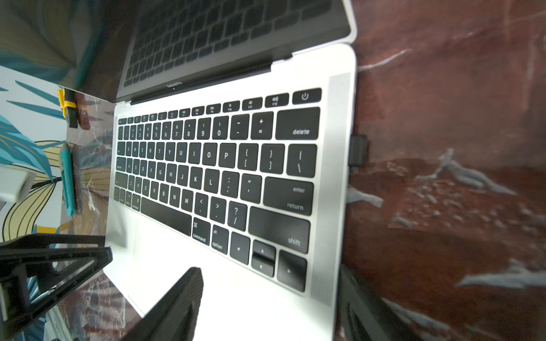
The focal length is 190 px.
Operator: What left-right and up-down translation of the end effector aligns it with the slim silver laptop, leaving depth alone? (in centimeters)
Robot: 2.4 centimetres to the left and 7.0 centimetres up.
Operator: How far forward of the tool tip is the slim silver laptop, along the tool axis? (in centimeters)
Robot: 7.9 centimetres.
